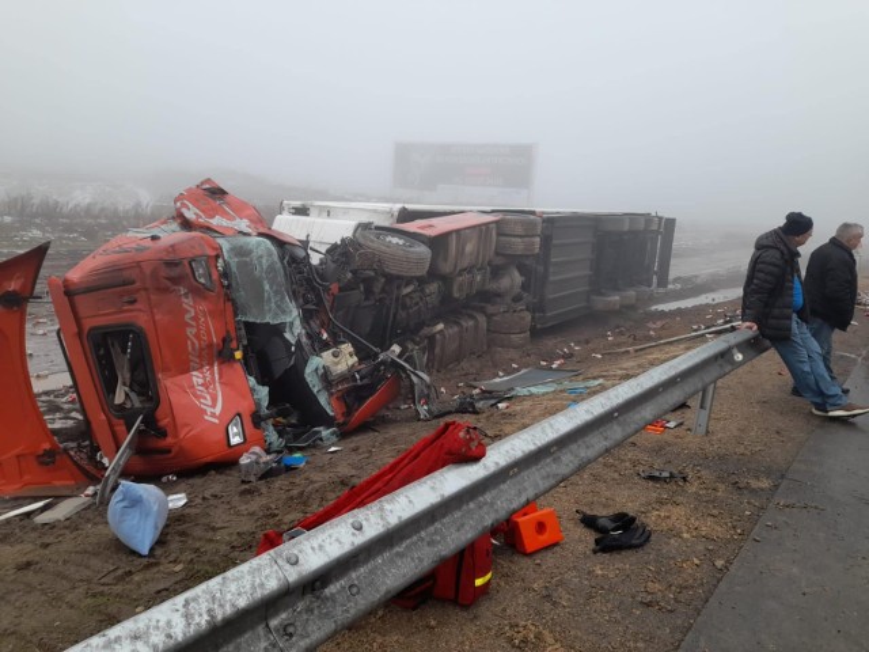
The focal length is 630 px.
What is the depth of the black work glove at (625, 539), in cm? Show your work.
Edge pixels: (593, 551), (651, 530)
Real size ≈ 24.5 cm
Size in the image = √((651 − 593)² + (551 − 530)²) = 62 px
Distance = focal length × real size / size in the image = 630 × 24.5 / 62 = 249.0 cm
